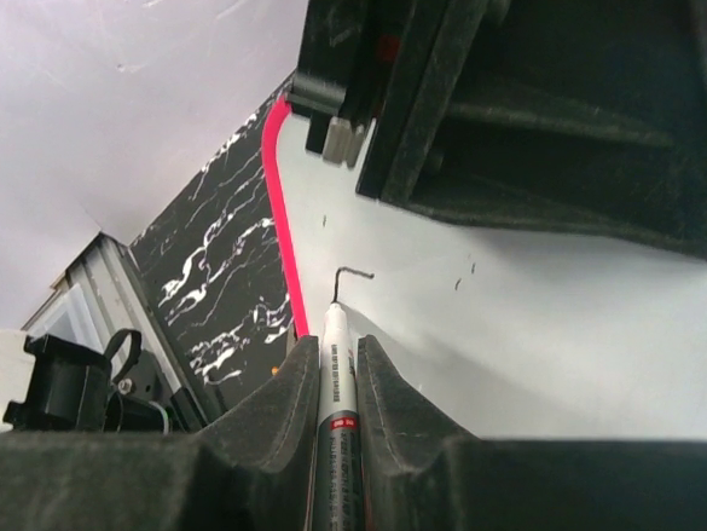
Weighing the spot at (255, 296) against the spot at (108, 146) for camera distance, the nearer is the spot at (255, 296).
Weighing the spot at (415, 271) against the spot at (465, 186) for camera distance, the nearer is the spot at (465, 186).
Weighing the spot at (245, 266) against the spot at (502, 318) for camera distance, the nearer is the spot at (502, 318).
